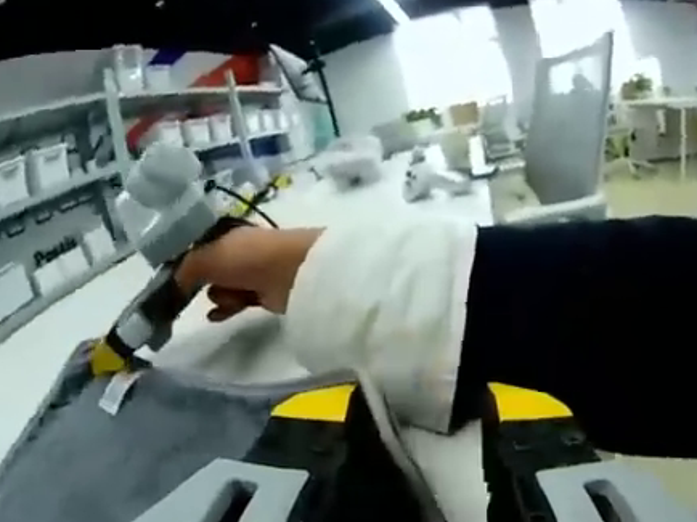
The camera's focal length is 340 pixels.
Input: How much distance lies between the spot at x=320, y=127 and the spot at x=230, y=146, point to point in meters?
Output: 2.35 m
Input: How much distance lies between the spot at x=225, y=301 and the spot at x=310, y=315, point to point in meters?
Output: 0.13 m
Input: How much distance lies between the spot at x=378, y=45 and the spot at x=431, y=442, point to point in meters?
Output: 6.08 m
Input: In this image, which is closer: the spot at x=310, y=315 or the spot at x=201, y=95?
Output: the spot at x=310, y=315
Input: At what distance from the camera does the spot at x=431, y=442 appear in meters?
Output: 0.14 m
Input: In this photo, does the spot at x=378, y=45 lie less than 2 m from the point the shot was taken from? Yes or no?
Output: no
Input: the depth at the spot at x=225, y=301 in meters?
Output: 0.25 m
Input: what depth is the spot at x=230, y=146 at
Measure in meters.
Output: 3.79 m
